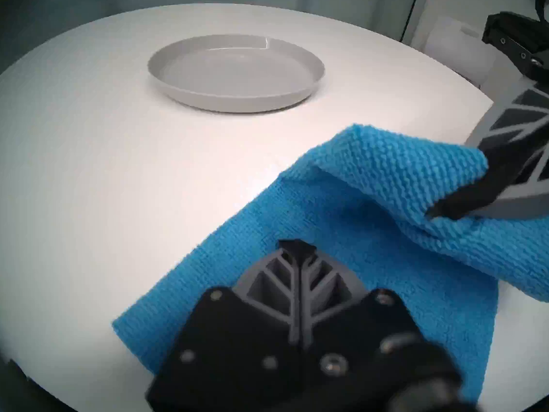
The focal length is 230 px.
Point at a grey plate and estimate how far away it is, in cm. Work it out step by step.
Pixel: (225, 73)
Edge pixels: (150, 73), (324, 73)
Size in pixels = 324 - 150 = 174 px
Real size: about 17.9 cm
Depth = focal length * real size / size in pixels = 230 * 17.9 / 174 = 23.7 cm
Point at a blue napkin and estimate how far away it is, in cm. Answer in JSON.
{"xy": [447, 283], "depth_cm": 11.7}
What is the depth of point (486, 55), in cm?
121.5
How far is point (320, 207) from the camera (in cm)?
12.8
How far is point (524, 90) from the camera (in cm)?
7.2
